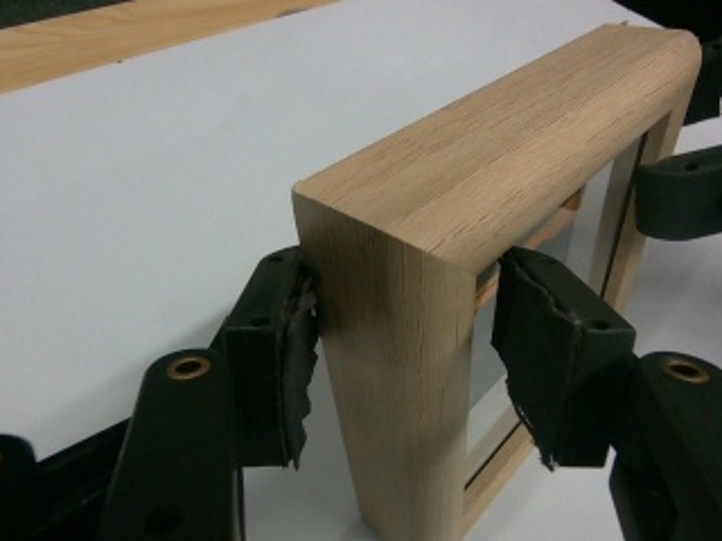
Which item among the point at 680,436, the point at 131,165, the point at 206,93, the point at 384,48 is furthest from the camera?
the point at 384,48

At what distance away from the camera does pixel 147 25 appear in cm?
33.5

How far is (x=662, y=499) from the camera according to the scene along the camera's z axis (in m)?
0.062

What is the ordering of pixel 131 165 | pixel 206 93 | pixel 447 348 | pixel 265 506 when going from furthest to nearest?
pixel 206 93
pixel 131 165
pixel 265 506
pixel 447 348

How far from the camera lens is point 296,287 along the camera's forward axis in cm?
8.8

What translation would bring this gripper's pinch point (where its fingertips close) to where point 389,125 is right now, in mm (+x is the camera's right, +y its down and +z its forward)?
(6, -90, 166)

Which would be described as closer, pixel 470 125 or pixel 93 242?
pixel 470 125

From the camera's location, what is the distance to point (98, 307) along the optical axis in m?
0.185

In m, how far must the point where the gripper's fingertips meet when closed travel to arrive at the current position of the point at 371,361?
0.026

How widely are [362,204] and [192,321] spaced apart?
5.13 inches

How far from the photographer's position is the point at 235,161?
0.243m

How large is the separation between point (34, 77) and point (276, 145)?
160mm

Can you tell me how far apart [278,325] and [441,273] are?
0.025 meters

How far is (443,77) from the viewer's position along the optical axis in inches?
12.55

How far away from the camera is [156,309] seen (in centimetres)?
18.8

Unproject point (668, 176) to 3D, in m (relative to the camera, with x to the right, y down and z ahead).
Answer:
(0.083, -0.025, 0.131)

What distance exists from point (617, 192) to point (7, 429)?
20.2 centimetres

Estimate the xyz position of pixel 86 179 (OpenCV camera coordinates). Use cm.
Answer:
(-12.5, -4.2, 22.1)

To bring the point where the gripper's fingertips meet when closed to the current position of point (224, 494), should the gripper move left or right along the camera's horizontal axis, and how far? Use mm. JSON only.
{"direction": "left", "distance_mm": 24}

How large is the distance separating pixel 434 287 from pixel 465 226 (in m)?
0.010

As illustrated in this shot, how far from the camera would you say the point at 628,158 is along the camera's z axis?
133 millimetres

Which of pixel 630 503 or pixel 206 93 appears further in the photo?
pixel 206 93

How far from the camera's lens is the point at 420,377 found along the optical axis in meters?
0.084

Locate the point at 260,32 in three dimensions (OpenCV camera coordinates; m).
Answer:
(-0.066, -0.156, 0.318)

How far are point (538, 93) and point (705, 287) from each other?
0.201 m

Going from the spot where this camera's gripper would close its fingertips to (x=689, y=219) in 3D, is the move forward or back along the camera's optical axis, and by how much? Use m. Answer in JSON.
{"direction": "forward", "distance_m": 0.031}

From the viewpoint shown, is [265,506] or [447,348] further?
[265,506]
